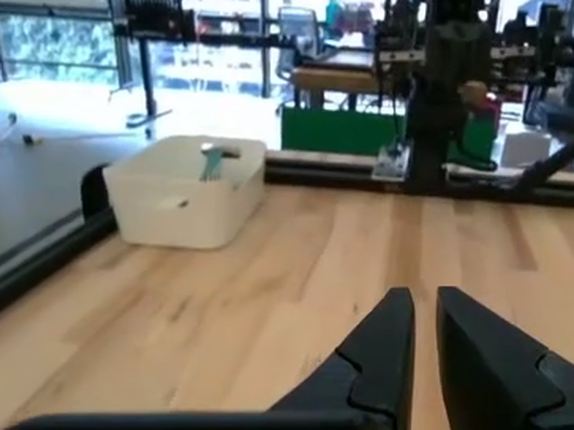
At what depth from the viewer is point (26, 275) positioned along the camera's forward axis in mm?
518

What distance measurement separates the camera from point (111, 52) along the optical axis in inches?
188.44

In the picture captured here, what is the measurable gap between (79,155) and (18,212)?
3.355ft

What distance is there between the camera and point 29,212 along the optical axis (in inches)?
119.71

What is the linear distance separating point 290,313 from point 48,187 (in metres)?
3.28

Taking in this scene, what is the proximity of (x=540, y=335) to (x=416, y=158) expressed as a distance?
1.218 feet

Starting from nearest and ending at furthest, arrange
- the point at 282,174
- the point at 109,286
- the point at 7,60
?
the point at 109,286 < the point at 282,174 < the point at 7,60

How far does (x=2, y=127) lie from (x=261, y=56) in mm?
2064

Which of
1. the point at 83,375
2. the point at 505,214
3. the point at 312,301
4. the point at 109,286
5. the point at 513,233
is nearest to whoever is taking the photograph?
the point at 83,375

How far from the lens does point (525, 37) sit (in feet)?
1.76

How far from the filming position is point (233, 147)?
0.75 metres

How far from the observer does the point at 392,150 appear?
87.9 centimetres

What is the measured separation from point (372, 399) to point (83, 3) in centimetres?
526.9

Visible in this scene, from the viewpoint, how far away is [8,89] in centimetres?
505.5

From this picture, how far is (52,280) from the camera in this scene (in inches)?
21.00

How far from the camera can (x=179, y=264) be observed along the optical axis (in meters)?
0.56

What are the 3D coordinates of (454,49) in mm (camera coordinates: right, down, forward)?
(170, -169, 503)

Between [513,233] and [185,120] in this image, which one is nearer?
[513,233]

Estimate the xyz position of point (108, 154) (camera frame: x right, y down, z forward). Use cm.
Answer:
(-127.5, -44.3, 401.5)

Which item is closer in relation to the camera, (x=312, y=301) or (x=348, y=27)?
(x=312, y=301)

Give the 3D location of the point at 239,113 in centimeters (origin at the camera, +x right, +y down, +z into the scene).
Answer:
(-37.4, -84.8, 440.9)

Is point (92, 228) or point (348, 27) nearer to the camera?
point (92, 228)

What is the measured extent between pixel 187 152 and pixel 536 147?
3064 millimetres
